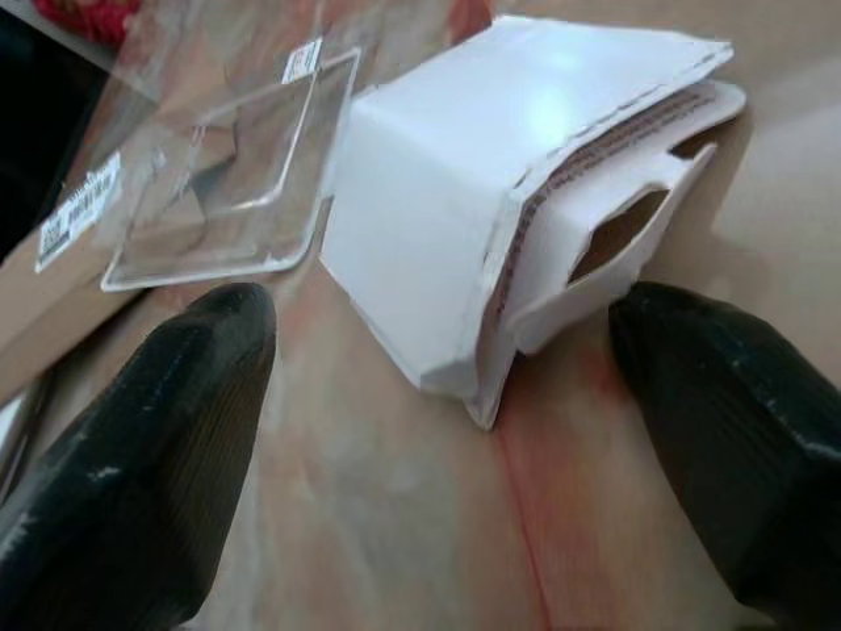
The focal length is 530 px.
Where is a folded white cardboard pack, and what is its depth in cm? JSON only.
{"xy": [527, 184], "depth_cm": 9.2}
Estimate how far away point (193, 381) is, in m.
0.06
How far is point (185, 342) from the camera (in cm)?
6.8
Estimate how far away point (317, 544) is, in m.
0.15
